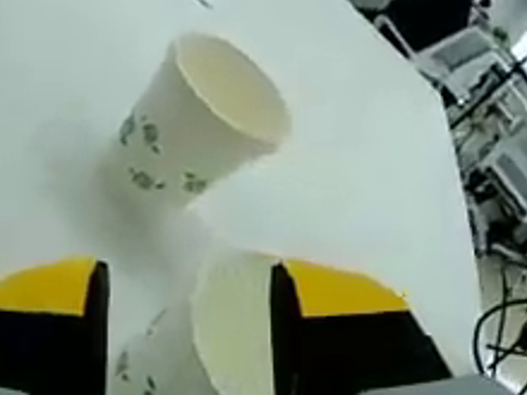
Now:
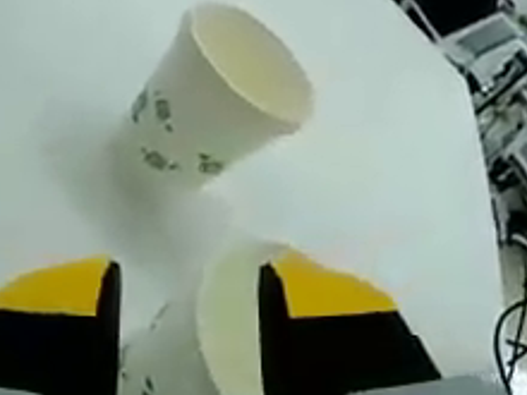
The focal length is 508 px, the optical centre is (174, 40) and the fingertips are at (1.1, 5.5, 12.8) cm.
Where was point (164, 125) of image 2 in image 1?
[151, 147]
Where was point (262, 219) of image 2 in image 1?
[245, 233]
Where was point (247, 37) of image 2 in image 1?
[229, 65]
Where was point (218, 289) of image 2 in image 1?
[213, 295]
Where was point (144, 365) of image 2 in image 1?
[145, 365]
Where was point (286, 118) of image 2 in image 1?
[265, 139]
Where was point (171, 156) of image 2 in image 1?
[158, 176]
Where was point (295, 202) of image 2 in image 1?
[275, 219]
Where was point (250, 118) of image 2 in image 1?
[231, 139]
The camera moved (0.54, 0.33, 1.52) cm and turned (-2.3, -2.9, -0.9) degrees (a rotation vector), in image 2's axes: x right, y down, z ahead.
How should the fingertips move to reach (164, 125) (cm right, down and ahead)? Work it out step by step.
Same point in image 1: (151, 147)
Lens distortion: too large to triangulate
Estimated depth ≈ 22.5 cm
Right of the camera = (x - centre x) · depth / focal length = (164 - 174) · 22.5 / 508 = -0.4 cm
Down from the camera = (y - centre y) · depth / focal length = (125 - 40) · 22.5 / 508 = 3.8 cm
From the fingertips = (right, down, depth) - fingertips = (-0.4, 3.8, 22.5) - (1.1, 5.5, 12.8) = (-1.5, -1.7, 9.7) cm
Between the fingers? no
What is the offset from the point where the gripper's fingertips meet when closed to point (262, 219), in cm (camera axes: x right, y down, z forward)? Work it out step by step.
Same point in image 1: (245, 233)
Lens distortion: too large to triangulate
Estimated depth ≈ 29.1 cm
Right of the camera ≈ 5.3 cm
Down from the camera ≈ 10.8 cm
From the fingertips = (right, down, depth) - fingertips = (5.3, 10.8, 29.1) - (1.1, 5.5, 12.8) = (4.2, 5.3, 16.3) cm
Between the fingers? no
